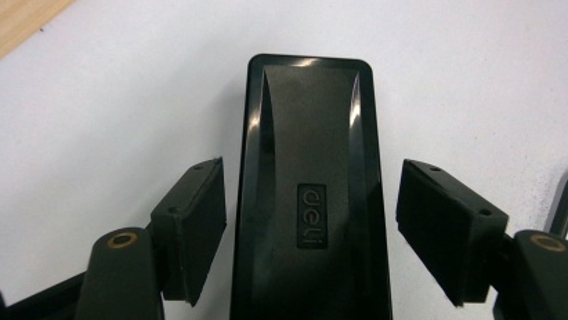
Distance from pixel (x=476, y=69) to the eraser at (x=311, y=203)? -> 13 centimeters.
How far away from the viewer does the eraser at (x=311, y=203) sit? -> 10 centimeters.
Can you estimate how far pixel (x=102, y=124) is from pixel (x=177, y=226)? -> 10 centimeters.
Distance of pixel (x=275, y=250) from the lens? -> 9 centimeters.
